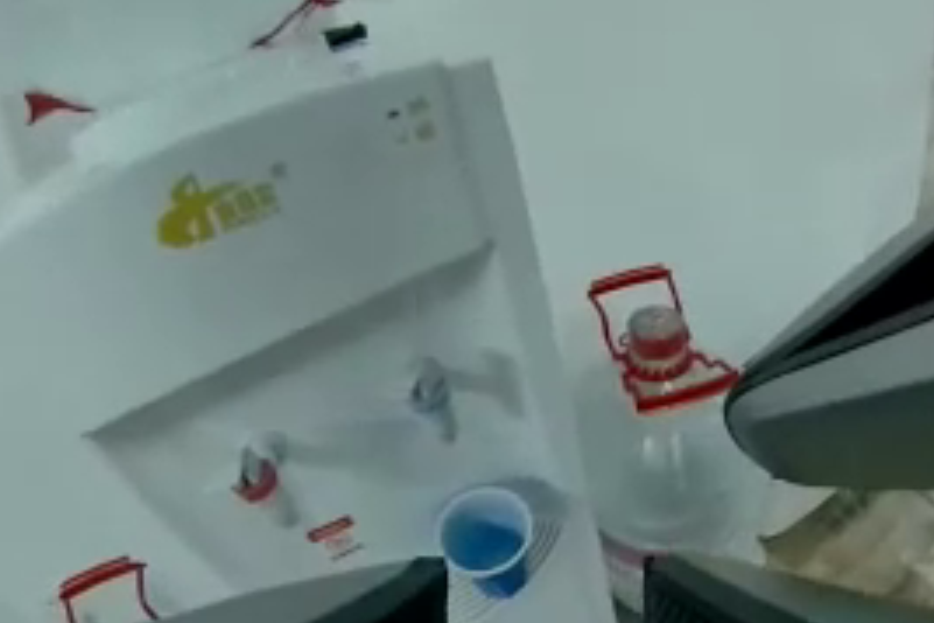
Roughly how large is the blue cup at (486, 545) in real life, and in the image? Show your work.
True size ~ 8.0 cm
Opposite edges: (486, 488), (486, 593)
Size in pixels = 593 - 488 = 105 px
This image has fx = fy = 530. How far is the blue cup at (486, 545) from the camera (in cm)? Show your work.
Distance = focal length * true size / size in pixels = 530 * 8.0 / 105 = 40.4 cm
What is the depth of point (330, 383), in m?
0.303
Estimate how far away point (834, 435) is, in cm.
9.4
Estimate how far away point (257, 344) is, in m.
0.238
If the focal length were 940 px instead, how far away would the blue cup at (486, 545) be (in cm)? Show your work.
Distance = focal length * true size / size in pixels = 940 * 8.0 / 105 = 71.6 cm
